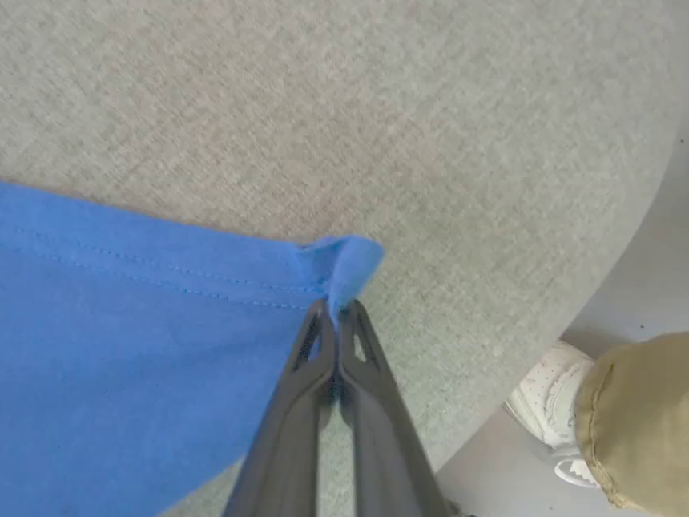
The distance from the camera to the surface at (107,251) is 4.6 inches.
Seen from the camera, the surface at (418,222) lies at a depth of 5.6 inches.
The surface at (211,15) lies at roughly 5.1 inches from the camera.
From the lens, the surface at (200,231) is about 4.6 inches away.
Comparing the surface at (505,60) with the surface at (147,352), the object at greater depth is the surface at (505,60).
